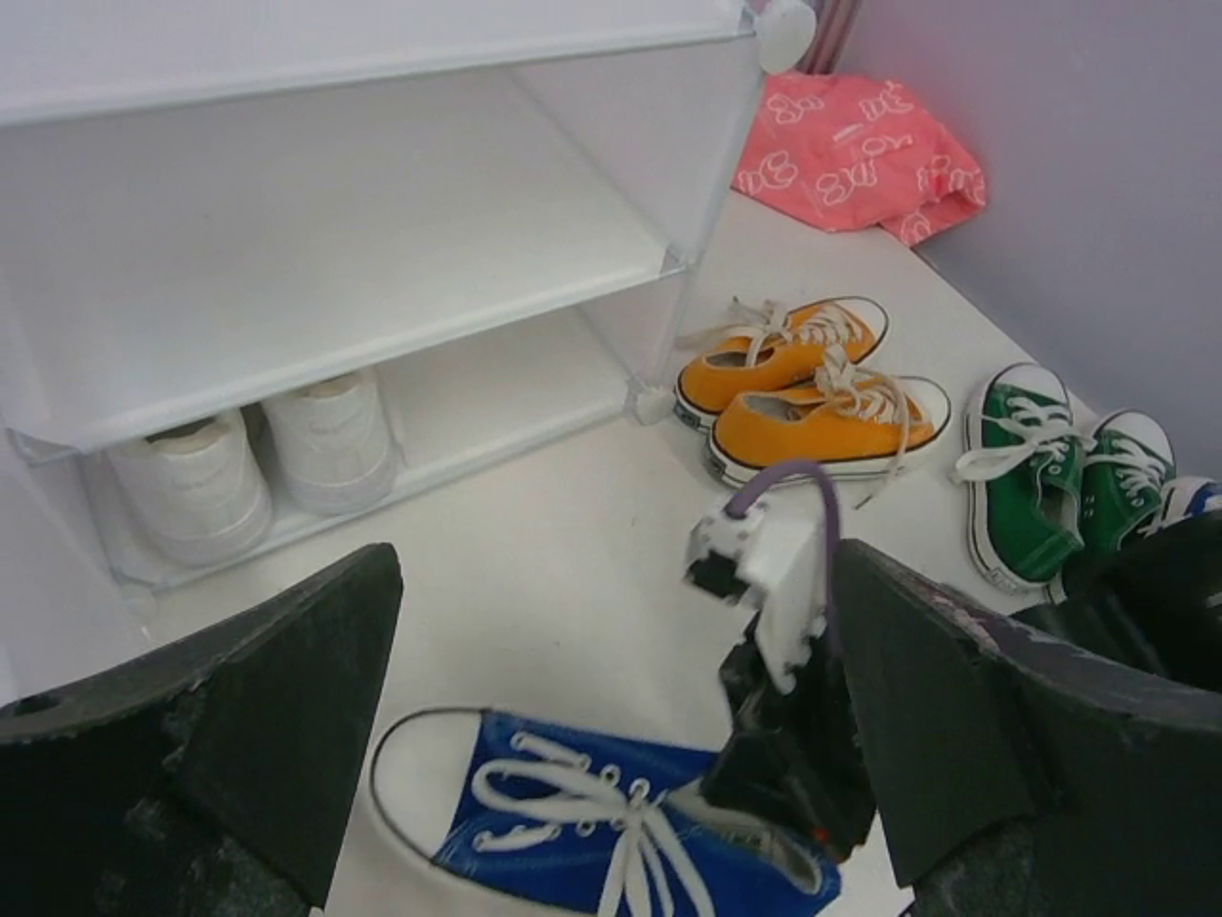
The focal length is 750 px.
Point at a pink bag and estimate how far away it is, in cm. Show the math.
Pixel: (846, 153)
Endpoints: (853, 227), (879, 84)
Size in pixels = √((879 - 853)² + (227 - 84)²) = 145 px
Actual size ≈ 17.0 cm
Depth = focal length · actual size / size in pixels = 750 · 17.0 / 145 = 87.9 cm
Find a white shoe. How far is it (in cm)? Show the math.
Pixel: (193, 482)
Endpoints: (136, 516), (258, 471)
Size in pixels = √((258 - 136)² + (516 - 471)²) = 130 px
Actual size ≈ 7.4 cm
Depth = focal length · actual size / size in pixels = 750 · 7.4 / 130 = 42.7 cm
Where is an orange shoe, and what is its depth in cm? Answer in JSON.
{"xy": [770, 352], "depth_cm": 63.3}
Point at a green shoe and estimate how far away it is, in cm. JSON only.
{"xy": [1020, 467], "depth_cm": 63.2}
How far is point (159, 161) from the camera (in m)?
0.48
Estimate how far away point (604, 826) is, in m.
0.42
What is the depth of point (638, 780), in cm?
43.5
